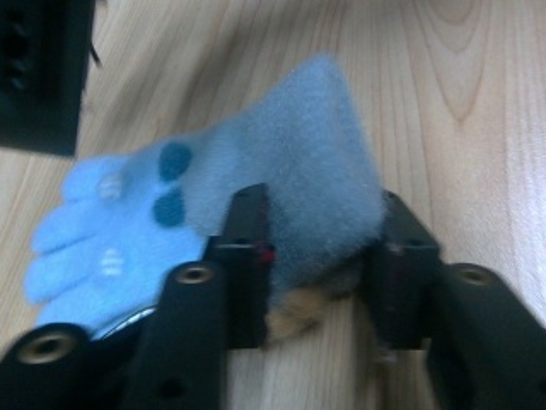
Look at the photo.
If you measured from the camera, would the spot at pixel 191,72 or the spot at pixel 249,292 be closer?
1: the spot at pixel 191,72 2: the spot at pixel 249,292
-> 2
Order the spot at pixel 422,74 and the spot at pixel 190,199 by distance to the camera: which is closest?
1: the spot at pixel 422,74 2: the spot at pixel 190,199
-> 2
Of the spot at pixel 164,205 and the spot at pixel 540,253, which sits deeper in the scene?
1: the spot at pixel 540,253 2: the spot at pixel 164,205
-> 2
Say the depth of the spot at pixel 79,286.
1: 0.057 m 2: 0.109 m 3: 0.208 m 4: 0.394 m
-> 2
